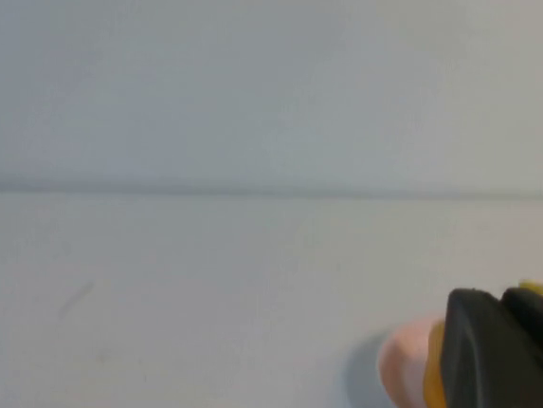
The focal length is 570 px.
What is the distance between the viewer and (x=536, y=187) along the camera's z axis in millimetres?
736

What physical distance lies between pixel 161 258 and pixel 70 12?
11.19 inches

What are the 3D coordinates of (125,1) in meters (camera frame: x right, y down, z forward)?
(-0.156, -0.217, 0.622)

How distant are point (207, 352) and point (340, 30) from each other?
1.270 feet

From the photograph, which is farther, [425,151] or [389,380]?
[425,151]

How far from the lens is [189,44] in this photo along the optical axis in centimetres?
64.3

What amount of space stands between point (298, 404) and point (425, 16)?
0.450m

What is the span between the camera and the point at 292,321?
1.581 ft

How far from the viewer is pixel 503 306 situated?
102 millimetres

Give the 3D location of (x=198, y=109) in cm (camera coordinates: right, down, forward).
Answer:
(-8.6, -11.2, 67.8)

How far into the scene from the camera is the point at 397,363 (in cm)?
41.1

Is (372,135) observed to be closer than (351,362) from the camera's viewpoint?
No

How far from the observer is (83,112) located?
0.677 m

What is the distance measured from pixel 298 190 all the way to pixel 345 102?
0.414 feet

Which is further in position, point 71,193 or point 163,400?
point 71,193

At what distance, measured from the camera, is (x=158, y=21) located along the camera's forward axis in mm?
632

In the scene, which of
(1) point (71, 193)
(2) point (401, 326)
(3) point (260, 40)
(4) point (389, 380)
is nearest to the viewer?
(4) point (389, 380)

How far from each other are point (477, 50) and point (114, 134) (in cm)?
43.2

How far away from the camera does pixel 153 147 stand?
27.54 inches

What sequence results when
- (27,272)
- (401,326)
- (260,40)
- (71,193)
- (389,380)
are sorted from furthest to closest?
1. (71,193)
2. (260,40)
3. (27,272)
4. (401,326)
5. (389,380)

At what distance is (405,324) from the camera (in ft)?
1.454

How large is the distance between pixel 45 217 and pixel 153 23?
10.36 inches

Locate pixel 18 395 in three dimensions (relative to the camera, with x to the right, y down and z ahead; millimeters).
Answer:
(-174, 132, 397)
